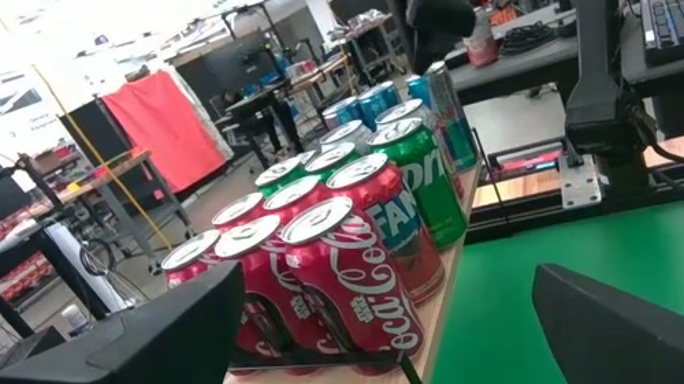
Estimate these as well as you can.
Q: Which is nearer to us in this shot, the point at (145, 140) or the cans located at (346, 254)?
A: The cans located at (346, 254).
Q: Straight-line distance, the point at (129, 116) to the cans located at (346, 254) (centimetres)?
A: 534.7 centimeters.
Q: Which of the point at (136, 282) and the point at (335, 335) is the camera farther from?
A: The point at (136, 282).
Q: Depth of the point at (129, 116) minus depth of the point at (372, 232) (centimetres)?
A: 469.4 centimeters.
Q: Find the distance between the point at (419, 12) and the camera. I need it in centimetres.
A: 39.6 centimeters.
Q: Less than 100 centimeters from the camera: is that where the point at (681, 220) is?
A: Yes.
Q: How far is the point at (145, 140) from the point at (681, 220) (centimetres)?
A: 528.3 centimeters.
Q: Please compute the straight-line distance between the point at (372, 232) and the point at (419, 12). I need it in centimetres.
A: 21.9 centimeters.
